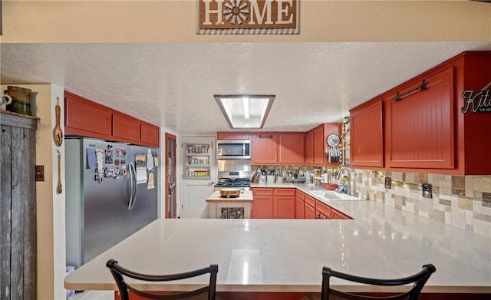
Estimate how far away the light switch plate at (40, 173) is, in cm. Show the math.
Opposite edges: (39, 165), (39, 181)
Actual span ~ 12.6 cm
Span in pixels = 181 - 165 = 16 px
Focal length ~ 210 px
Distance = focal length * actual span / span in pixels = 210 * 12.6 / 16 = 165.4 cm
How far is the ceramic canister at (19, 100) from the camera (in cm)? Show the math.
Opposite edges: (17, 86), (17, 113)
Actual span ~ 19.6 cm
Span in pixels = 113 - 86 = 27 px
Distance = focal length * actual span / span in pixels = 210 * 19.6 / 27 = 152.4 cm
